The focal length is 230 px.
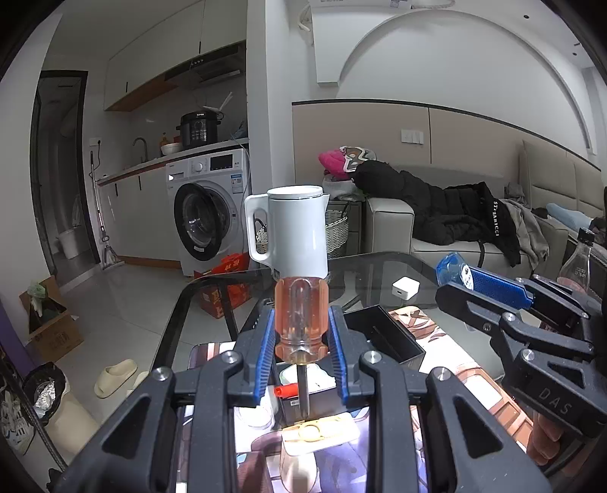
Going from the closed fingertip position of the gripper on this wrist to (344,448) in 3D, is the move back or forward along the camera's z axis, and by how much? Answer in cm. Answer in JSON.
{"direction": "forward", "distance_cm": 5.8}

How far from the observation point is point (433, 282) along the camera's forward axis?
52.4cm

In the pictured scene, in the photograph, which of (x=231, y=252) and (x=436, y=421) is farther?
(x=231, y=252)

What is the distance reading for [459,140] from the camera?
1.312m

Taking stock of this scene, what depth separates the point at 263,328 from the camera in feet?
0.327

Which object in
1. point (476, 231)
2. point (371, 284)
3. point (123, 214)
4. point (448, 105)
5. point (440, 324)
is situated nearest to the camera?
point (440, 324)

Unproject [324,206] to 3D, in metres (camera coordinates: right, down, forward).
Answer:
(0.054, -0.110, 0.546)

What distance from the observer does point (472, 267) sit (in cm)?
12.8

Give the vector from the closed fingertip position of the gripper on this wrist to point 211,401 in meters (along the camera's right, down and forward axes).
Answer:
(-0.027, 0.010, -0.075)

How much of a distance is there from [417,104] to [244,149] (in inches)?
50.65

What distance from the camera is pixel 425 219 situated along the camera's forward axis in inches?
39.47

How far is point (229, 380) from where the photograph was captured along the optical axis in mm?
69

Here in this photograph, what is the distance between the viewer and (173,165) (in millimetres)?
1271

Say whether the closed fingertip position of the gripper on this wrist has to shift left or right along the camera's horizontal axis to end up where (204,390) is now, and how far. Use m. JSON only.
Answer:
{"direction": "left", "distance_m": 0.030}

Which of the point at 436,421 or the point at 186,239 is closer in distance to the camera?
the point at 436,421

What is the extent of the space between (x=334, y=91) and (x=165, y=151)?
1309 millimetres

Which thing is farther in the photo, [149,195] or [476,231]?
[149,195]

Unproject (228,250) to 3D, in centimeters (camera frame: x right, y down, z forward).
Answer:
(-44.8, -1.4, 138.3)

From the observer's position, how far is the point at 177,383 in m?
0.066

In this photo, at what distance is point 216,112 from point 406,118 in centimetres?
135.1

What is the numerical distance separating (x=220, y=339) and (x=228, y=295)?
5.87 inches

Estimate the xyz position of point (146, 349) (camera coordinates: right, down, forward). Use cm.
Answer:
(-75.2, 47.0, 87.3)

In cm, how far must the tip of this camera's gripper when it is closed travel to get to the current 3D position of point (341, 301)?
36.9

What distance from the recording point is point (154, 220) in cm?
158.4

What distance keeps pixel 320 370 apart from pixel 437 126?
5.888 ft

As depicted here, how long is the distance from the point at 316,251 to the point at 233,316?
24.2 centimetres

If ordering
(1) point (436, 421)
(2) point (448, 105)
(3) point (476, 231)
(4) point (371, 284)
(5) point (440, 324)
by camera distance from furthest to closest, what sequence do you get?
1. (2) point (448, 105)
2. (3) point (476, 231)
3. (4) point (371, 284)
4. (5) point (440, 324)
5. (1) point (436, 421)
